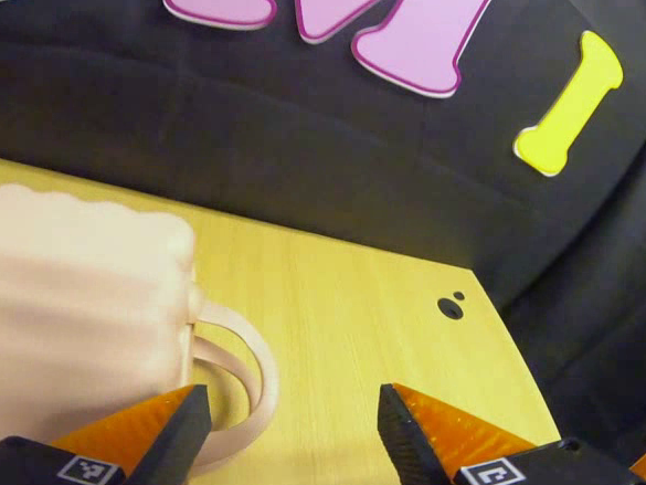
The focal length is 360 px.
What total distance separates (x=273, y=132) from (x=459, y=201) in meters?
0.328

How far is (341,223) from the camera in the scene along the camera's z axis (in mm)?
585

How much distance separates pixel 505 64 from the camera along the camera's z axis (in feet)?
1.219

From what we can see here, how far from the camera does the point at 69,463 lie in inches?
2.09

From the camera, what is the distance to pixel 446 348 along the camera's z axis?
1.764 feet

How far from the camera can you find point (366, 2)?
0.305 metres

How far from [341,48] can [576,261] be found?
0.748 m

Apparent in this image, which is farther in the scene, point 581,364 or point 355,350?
point 581,364

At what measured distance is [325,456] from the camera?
1.070 ft

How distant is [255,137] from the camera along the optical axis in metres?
0.440

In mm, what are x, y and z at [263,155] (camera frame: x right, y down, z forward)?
(-80, -133, 465)

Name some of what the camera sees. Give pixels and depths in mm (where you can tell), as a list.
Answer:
- wooden table (366, 316): 530 mm
- suitcase handle (255, 386)

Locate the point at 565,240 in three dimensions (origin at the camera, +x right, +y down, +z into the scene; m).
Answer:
(0.548, -0.002, 0.670)

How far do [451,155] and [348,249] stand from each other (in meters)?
0.262

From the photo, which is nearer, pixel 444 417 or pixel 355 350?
pixel 444 417

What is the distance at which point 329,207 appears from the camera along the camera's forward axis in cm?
55.4

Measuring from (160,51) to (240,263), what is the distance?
0.346m

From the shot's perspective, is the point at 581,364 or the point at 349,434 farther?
the point at 581,364
